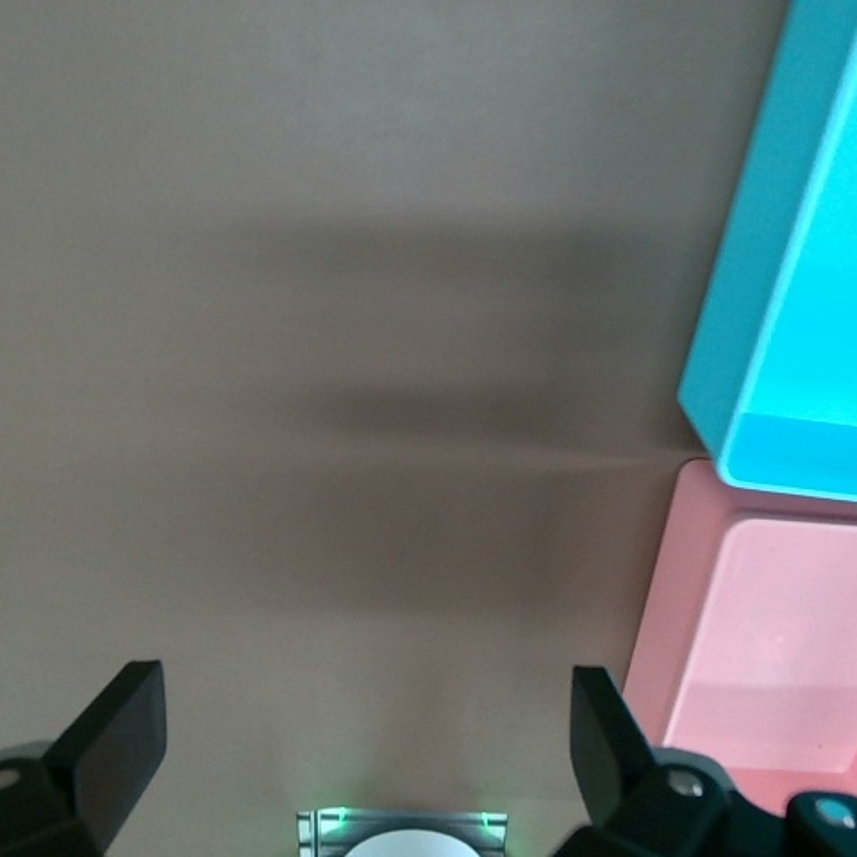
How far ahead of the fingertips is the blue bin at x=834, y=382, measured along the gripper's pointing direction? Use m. approx. 0.311 m
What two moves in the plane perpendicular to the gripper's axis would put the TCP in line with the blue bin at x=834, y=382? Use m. 0.297 m right, then 0.057 m up
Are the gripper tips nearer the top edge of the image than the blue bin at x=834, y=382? no
